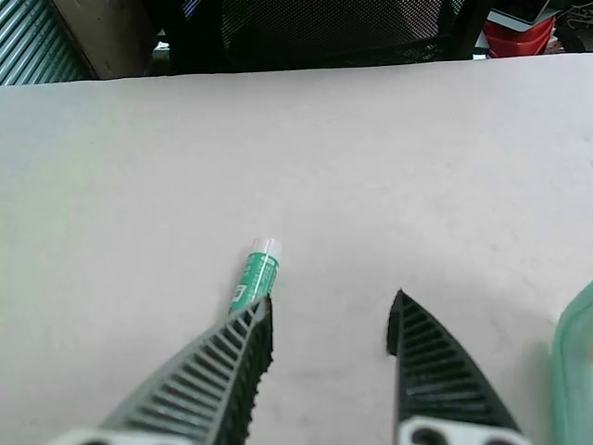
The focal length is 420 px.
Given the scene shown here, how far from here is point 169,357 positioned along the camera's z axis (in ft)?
0.741

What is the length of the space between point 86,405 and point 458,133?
311 millimetres

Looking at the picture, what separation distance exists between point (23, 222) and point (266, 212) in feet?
0.551

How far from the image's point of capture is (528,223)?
0.276 meters

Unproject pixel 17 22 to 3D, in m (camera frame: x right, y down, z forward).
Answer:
(-0.570, -0.409, 0.845)

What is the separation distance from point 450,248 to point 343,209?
74mm

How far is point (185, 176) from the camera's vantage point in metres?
0.313

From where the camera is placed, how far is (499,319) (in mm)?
234

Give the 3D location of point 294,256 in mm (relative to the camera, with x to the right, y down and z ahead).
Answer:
(-2, 21, 265)

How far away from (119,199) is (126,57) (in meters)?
0.911

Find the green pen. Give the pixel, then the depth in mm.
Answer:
(255, 276), 238 mm

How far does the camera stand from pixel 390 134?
1.103ft

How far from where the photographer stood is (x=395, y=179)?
0.305m

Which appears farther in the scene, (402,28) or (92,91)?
(402,28)

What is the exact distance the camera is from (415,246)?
26.7 centimetres

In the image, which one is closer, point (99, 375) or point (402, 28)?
point (99, 375)

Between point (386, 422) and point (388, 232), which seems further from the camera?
point (388, 232)

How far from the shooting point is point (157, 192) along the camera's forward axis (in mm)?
304
